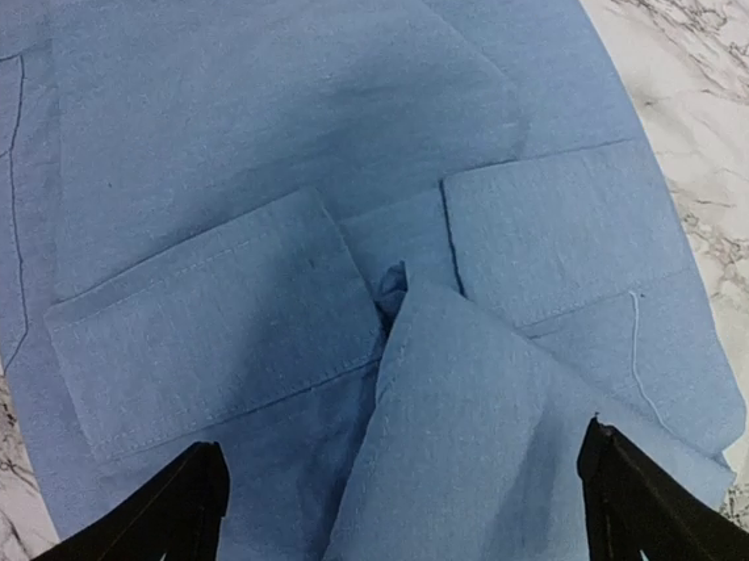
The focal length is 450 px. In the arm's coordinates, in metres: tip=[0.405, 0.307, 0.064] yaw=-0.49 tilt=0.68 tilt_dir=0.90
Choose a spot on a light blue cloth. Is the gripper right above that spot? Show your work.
Light blue cloth: at (300, 93)
Spot straight below the gripper: (376, 437)
Offset right in the picture ≈ -0.026 m
Offset up in the picture ≈ 0.120 m
Picture right, in the arm's axes = (cos(yaw), sin(yaw)) = (cos(-0.49), sin(-0.49)) = (0.882, -0.471)
Picture up, in the arm's axes = (-sin(yaw), cos(yaw)) = (0.471, 0.882)
Move = offset right × picture right + offset up × picture up = -0.026 × (0.882, -0.471) + 0.120 × (0.471, 0.882) = (0.034, 0.118) m
Target = tip + move = (0.405, 0.307) + (0.034, 0.118) = (0.439, 0.425) m
Distance to move = √(0.034² + 0.118²) = 0.123 m
Lined up (within 0.02 m)? 0.123 ≥ 0.02, so no
